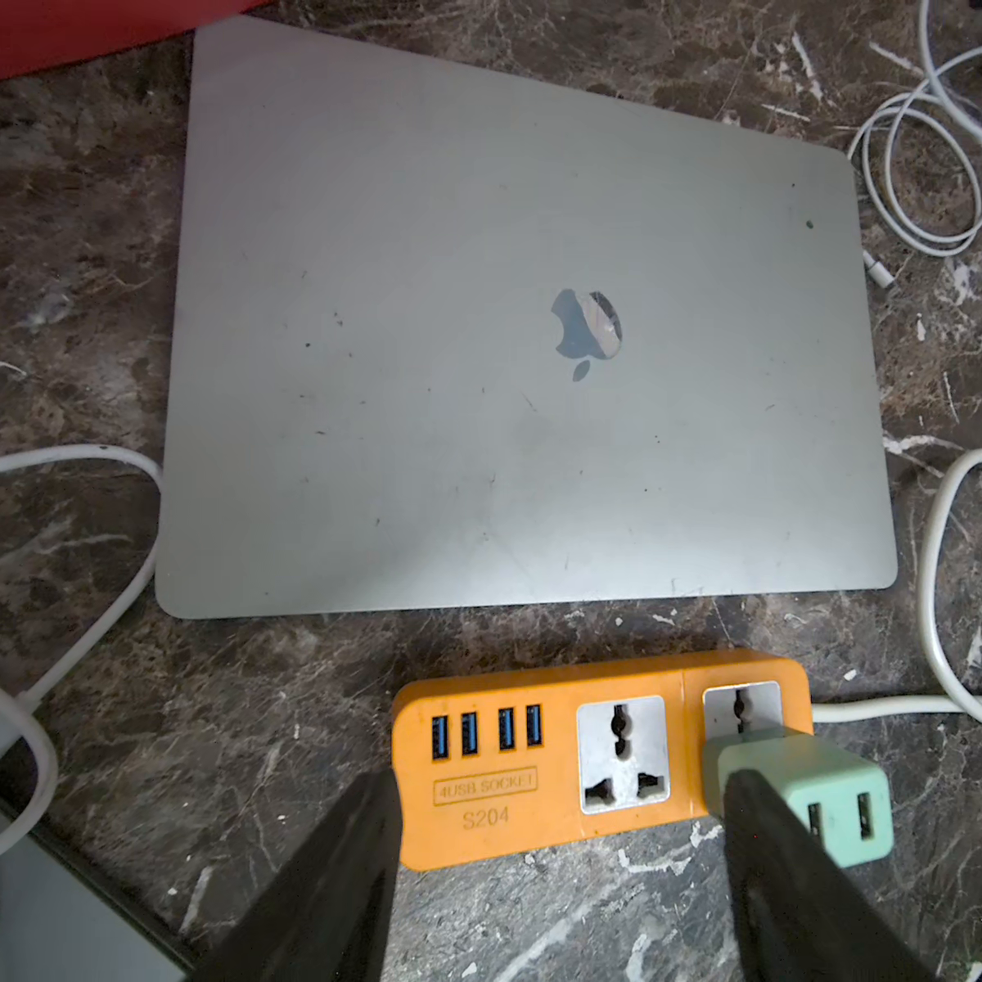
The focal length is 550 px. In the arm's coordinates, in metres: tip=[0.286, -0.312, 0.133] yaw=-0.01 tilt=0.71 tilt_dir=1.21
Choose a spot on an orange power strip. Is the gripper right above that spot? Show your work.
Orange power strip: pixel (543, 691)
Where the gripper would land: (476, 708)
Gap right in the picture ~ 0.023 m
Gap up in the picture ~ 0.004 m
Picture right, in the arm's axes = (cos(yaw), sin(yaw)) = (cos(-0.01), sin(-0.01)) = (1.000, -0.010)
Picture up, in the arm's axes = (-sin(yaw), cos(yaw)) = (0.010, 1.000)
Move = gap right * picture right + gap up * picture up = 0.023 * (1.000, -0.010) + 0.004 * (0.010, 1.000) = (0.023, 0.004) m
Target = tip + move = (0.286, -0.312) + (0.023, 0.004) = (0.309, -0.308) m
Length of the move = sqrt(0.023**2 + 0.004**2) = 0.023 m
Lined up (within 0.02 m)? 0.023 >= 0.02, so no
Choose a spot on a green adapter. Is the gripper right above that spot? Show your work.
Green adapter: pixel (824, 800)
Where the gripper would land: (476, 708)
Gap right in the picture ~ 0.096 m
Gap up in the picture ~ -0.022 m
Picture right, in the arm's axes = (cos(yaw), sin(yaw)) = (cos(-0.01), sin(-0.01)) = (1.000, -0.010)
Picture up, in the arm's axes = (-sin(yaw), cos(yaw)) = (0.010, 1.000)
Move = gap right * picture right + gap up * picture up = 0.096 * (1.000, -0.010) + (-0.022) * (0.010, 1.000) = (0.096, -0.023) m
Target = tip + move = (0.286, -0.312) + (0.096, -0.023) = (0.382, -0.335) m
Length of the move = sqrt(0.096**2 + (-0.023)**2) = 0.099 m
Lined up (within 0.02 m)? 0.099 >= 0.02, so no
